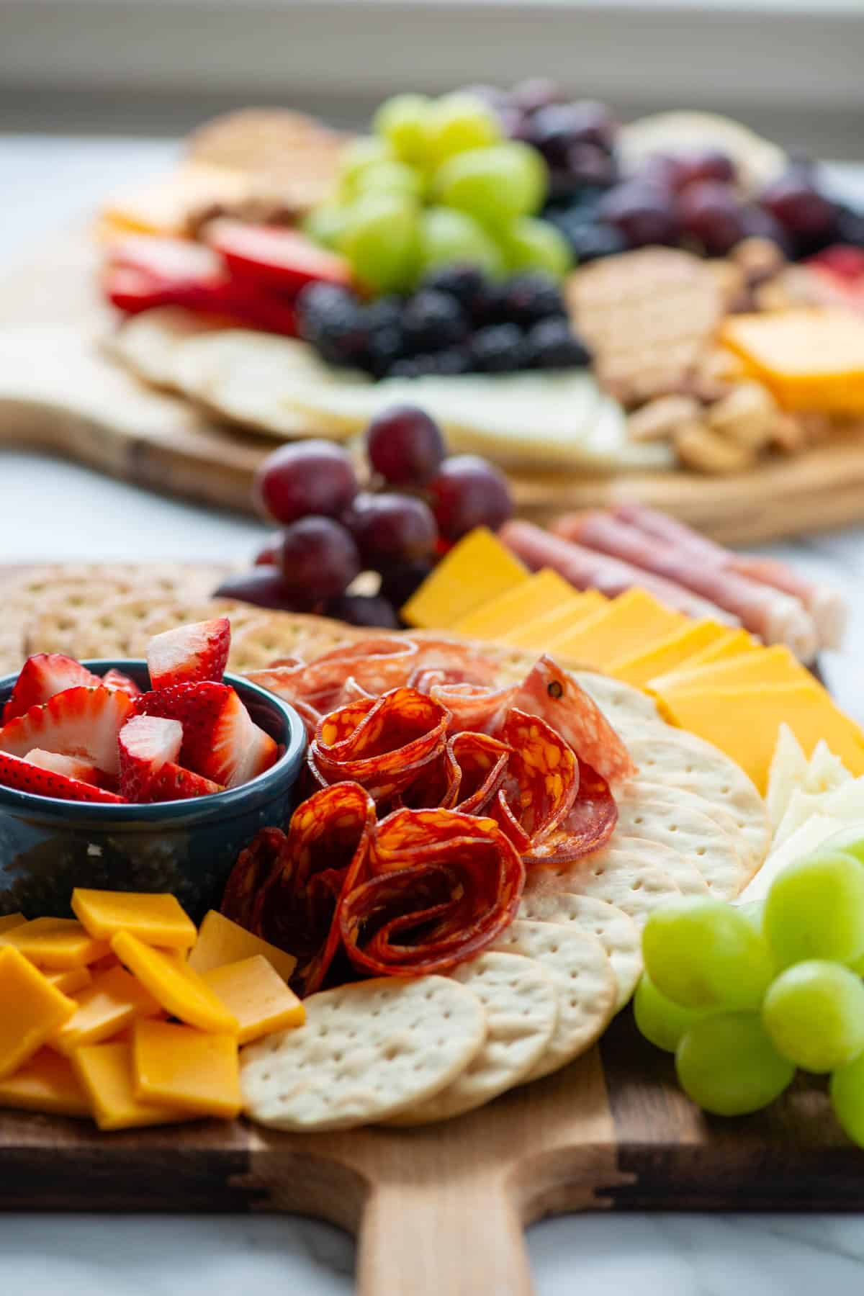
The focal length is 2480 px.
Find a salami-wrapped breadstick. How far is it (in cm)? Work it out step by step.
Position in the image: (700, 579)
Edges: (562, 518), (816, 636)
Size in pixels = √((816 - 562)² + (636 - 518)²) = 280 px
Physical size ≈ 7.8 cm
Depth = focal length × physical size / size in pixels = 2480 × 7.8 / 280 = 69.1 cm
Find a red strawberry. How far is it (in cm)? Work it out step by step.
Position in the image: (214, 731)
Edges: (160, 690), (263, 770)
Size in pixels = √((263 - 160)² + (770 - 690)²) = 130 px
Physical size ≈ 2.7 cm
Depth = focal length × physical size / size in pixels = 2480 × 2.7 / 130 = 51.5 cm
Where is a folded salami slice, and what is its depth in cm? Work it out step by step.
Position in the image: (430, 893)
Edges: (350, 958), (502, 835)
Size in pixels = √((502 - 350)² + (958 - 835)²) = 196 px
Physical size ≈ 3.9 cm
Depth = focal length × physical size / size in pixels = 2480 × 3.9 / 196 = 49.3 cm
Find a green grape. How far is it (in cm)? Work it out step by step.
Position in the image: (706, 954)
Edges: (646, 921), (767, 988)
Size in pixels = √((767 - 646)² + (988 - 921)²) = 138 px
Physical size ≈ 2.6 cm
Depth = focal length × physical size / size in pixels = 2480 × 2.6 / 138 = 46.7 cm
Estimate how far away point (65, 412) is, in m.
0.888
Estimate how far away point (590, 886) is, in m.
0.515
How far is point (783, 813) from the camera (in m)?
0.560
